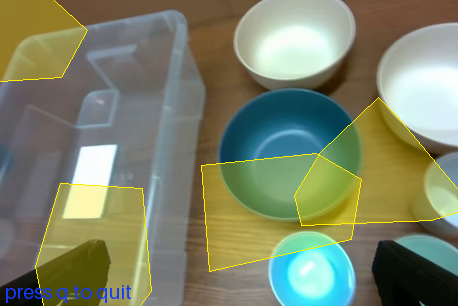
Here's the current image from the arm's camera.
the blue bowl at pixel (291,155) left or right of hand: right
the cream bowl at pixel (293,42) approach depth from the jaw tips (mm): 430
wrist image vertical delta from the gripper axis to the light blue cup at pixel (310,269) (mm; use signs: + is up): -181
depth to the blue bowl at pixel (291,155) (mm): 391
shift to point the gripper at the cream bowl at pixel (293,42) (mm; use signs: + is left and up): [-92, +47]
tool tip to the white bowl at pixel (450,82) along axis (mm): 312
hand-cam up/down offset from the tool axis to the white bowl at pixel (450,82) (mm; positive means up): +4
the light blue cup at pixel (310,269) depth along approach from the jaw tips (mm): 164
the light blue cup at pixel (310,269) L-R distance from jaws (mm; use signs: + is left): -83
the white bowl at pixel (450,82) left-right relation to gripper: right
